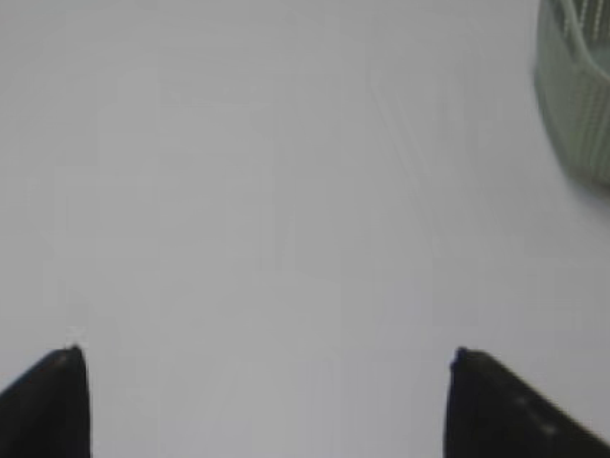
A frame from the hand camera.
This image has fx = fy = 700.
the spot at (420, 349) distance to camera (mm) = 394
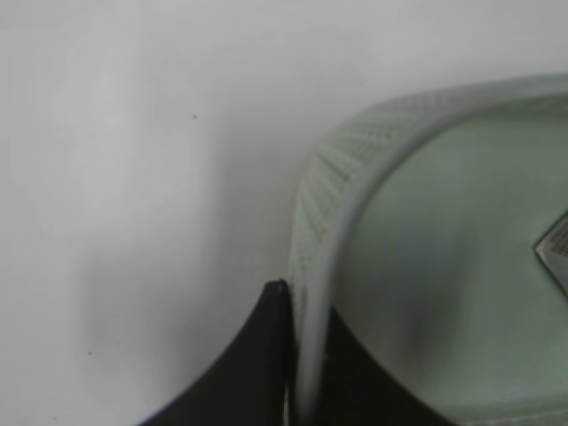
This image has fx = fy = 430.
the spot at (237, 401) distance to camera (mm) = 67
